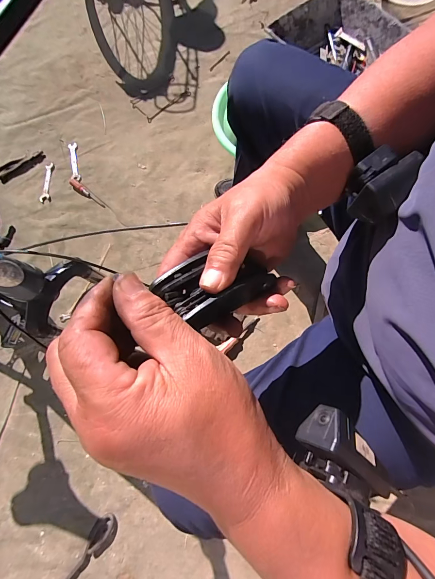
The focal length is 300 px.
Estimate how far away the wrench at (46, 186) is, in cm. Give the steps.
Edge pixels: (49, 163), (44, 204)
True size across the view ≈ 13.3 cm
Apparent size = √((49 − 44)² + (204 − 163)²) = 41 px
Depth = focal length × true size / apparent size = 300 × 13.3 / 41 = 97.3 cm
